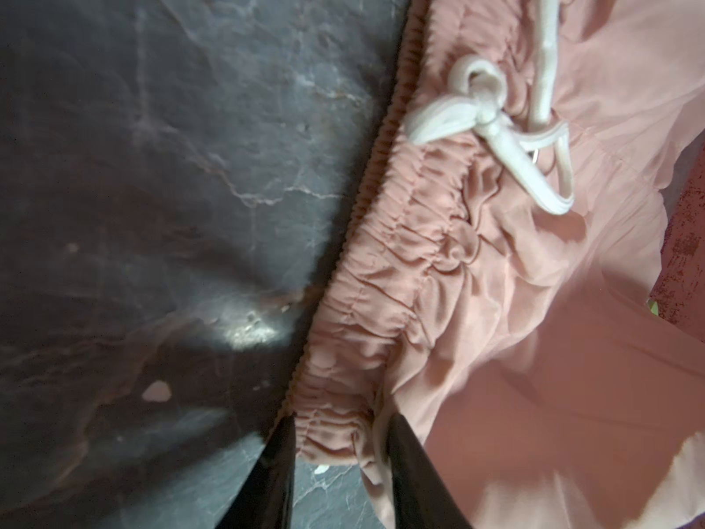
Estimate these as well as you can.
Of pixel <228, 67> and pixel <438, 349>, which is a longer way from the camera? pixel <438, 349>
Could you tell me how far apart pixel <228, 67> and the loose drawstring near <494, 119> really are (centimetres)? 7.4 centimeters
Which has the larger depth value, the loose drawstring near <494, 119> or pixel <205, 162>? the loose drawstring near <494, 119>
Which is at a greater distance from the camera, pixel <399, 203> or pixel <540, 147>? pixel <540, 147>
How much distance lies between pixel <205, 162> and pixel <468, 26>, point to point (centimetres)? 8.5 centimeters
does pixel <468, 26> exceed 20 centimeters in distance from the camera no
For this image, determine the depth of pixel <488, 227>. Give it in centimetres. 10.9 centimeters
